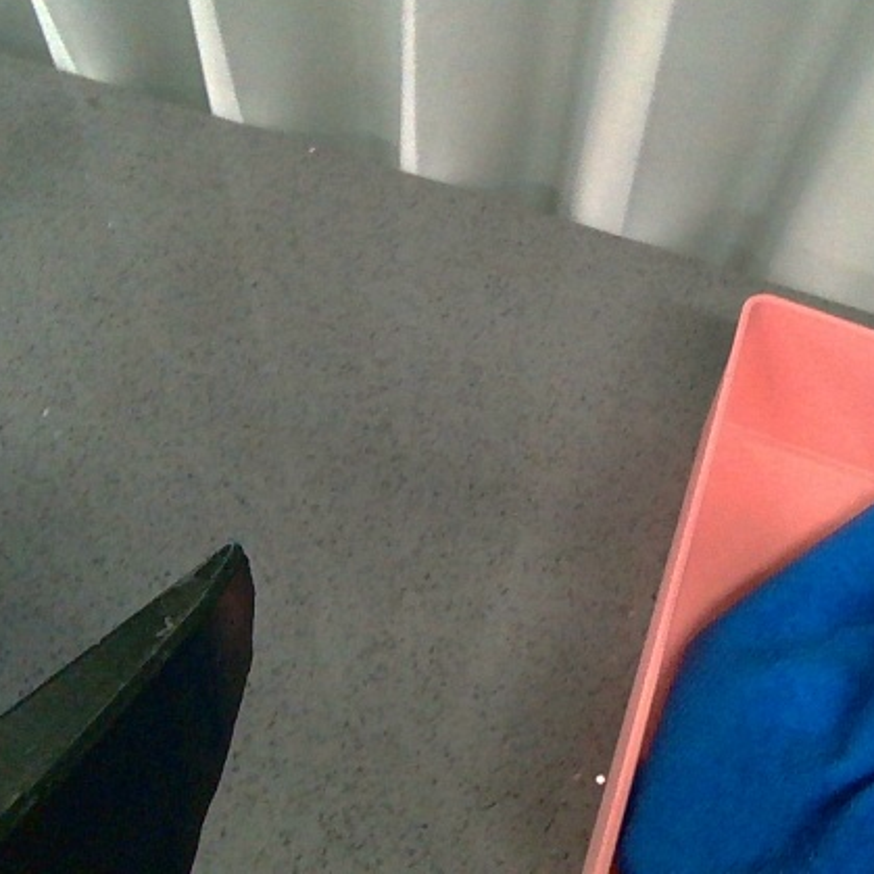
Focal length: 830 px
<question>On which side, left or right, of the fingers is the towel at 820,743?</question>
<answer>right</answer>
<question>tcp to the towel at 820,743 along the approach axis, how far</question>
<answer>roughly 159 millimeters</answer>
